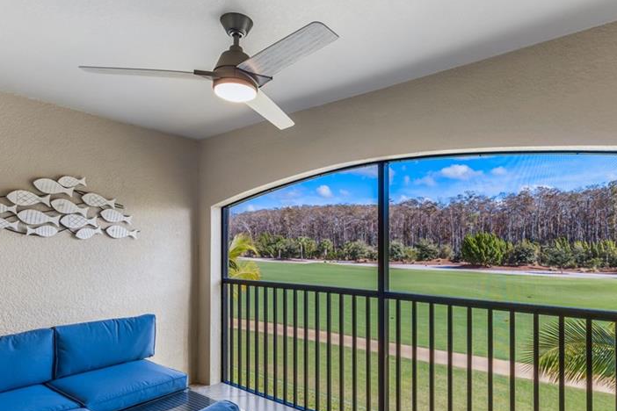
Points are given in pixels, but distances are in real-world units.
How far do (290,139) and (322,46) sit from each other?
5.55ft

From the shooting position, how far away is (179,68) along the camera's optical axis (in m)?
2.57

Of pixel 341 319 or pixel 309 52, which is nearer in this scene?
pixel 309 52

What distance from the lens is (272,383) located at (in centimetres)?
347

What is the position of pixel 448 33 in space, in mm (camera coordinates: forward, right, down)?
(2095, 766, -919)

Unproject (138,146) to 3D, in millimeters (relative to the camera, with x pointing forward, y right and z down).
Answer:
(3738, -1628, -548)

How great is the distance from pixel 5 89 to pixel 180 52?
159 cm

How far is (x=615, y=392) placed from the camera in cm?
186

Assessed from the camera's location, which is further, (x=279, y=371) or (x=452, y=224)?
(x=279, y=371)

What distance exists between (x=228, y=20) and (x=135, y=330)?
2538 mm

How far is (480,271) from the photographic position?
2.46 metres

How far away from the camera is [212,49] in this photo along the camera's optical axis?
2343 millimetres

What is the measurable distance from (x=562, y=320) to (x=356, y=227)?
5.19 feet

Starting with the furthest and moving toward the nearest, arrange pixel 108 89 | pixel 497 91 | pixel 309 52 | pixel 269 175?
1. pixel 269 175
2. pixel 108 89
3. pixel 497 91
4. pixel 309 52

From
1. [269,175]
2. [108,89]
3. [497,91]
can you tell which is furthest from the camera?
[269,175]

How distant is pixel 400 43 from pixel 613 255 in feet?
5.59

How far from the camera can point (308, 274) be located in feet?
11.2

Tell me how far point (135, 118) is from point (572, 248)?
142 inches

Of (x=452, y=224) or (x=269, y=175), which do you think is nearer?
(x=452, y=224)

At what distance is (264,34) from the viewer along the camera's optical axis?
214 cm

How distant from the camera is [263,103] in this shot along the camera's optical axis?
2.10m

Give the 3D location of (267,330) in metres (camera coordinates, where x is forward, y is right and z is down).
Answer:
(3.57, -0.40, 1.24)

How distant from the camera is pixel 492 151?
236 cm
